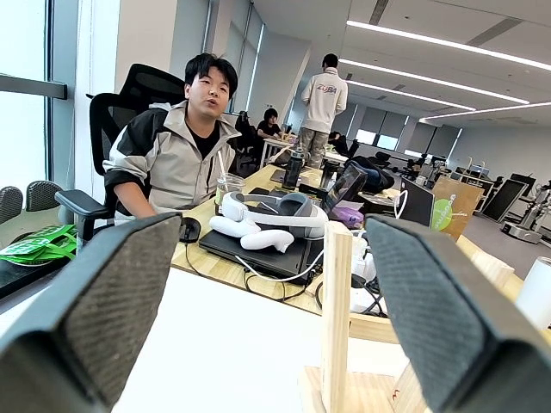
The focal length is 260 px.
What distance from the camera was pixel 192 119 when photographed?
103.0cm

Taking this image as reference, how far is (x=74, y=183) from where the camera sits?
1.431 metres

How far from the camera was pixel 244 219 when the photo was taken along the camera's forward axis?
641 millimetres

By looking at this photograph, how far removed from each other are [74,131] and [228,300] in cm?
140.3

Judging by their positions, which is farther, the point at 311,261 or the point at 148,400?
the point at 311,261

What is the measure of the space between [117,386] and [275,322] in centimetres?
40.2

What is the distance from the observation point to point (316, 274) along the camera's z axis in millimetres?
610

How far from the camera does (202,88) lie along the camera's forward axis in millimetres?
975

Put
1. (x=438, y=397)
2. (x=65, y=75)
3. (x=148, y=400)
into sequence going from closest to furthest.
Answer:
(x=438, y=397) → (x=148, y=400) → (x=65, y=75)

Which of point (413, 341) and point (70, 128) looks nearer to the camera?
point (413, 341)

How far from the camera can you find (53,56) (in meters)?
1.225

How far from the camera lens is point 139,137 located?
93.4 cm

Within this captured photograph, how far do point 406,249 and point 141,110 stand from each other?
1.224 metres

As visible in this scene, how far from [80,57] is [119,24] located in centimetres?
24.8

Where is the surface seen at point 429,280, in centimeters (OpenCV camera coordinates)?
(3.7, 1.6, 6.2)

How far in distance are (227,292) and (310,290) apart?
180 mm

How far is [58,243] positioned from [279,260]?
1.397 metres

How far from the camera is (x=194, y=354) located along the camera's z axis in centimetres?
34.6

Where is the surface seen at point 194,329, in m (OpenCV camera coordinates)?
(-0.117, 0.170, 0.383)

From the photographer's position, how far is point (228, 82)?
40.18 inches

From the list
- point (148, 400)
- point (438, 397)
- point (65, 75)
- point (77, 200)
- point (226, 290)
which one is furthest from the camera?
point (65, 75)

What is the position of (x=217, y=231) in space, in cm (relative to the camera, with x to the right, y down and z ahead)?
(-14.2, 4.7, 65.2)

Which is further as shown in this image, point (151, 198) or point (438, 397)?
point (151, 198)
